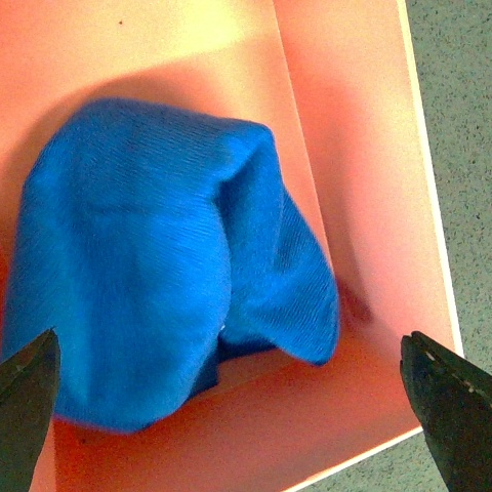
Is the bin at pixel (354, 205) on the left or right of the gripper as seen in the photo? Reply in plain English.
To reach the bin at pixel (354, 205), the hand has to go right.
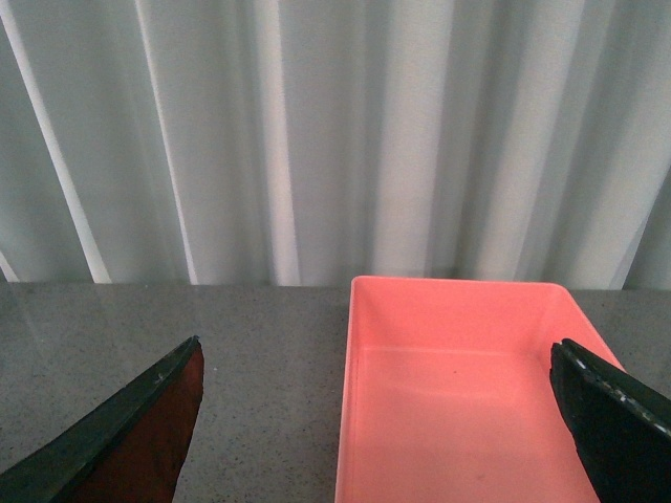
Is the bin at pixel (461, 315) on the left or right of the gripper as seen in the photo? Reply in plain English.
To reach the bin at pixel (461, 315), the hand has to go right.
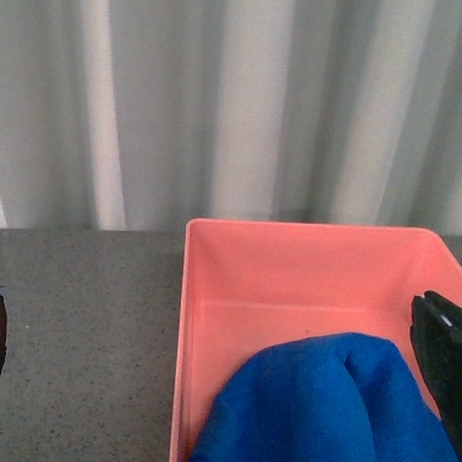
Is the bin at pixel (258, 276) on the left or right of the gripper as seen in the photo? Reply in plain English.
To reach the bin at pixel (258, 276), the hand has to go right.
